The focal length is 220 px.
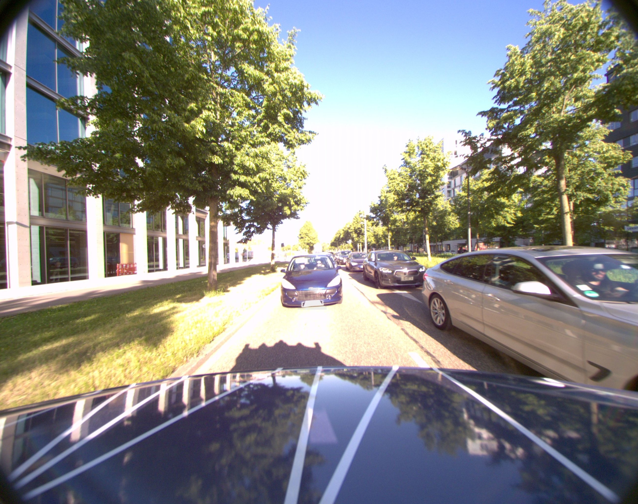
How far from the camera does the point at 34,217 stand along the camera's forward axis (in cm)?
1291

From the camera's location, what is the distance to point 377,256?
10093 mm

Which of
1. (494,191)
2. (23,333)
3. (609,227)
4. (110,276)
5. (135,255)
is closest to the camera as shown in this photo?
(23,333)

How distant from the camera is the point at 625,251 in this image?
3302 cm

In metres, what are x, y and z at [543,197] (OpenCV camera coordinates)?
(18.84, -4.81, 18.92)

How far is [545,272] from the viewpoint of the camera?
97.7 inches

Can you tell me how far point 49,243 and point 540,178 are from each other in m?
35.2

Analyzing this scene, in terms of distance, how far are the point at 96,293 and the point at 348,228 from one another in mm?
50433

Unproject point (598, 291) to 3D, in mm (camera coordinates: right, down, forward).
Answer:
(3354, 447, 2703)

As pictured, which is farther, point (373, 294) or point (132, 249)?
point (132, 249)

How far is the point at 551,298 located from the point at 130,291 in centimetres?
1425

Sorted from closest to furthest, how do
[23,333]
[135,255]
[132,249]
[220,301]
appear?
[23,333] → [220,301] → [132,249] → [135,255]

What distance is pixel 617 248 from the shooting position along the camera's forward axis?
3809 cm

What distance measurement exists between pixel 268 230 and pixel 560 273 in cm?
1992

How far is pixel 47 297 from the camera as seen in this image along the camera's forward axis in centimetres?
929

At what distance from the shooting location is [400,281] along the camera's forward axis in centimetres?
795

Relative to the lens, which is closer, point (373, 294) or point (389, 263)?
point (373, 294)

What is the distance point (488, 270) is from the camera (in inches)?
123

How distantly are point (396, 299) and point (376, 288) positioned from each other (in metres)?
1.47

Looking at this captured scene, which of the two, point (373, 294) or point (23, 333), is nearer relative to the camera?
point (23, 333)

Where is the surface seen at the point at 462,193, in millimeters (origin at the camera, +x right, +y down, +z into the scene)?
(17639, -7518, 27764)

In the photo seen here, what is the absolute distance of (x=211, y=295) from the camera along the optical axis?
25.1 feet

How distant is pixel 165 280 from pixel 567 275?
57.8ft
